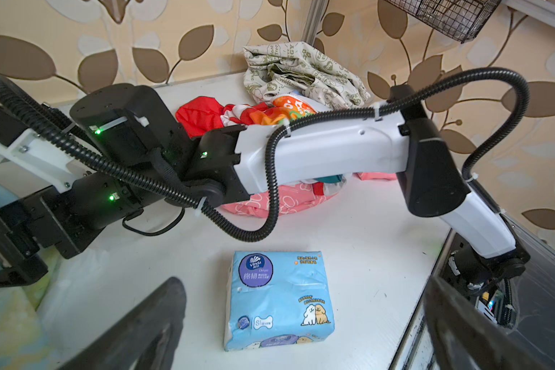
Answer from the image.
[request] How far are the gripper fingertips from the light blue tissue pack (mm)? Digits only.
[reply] 246
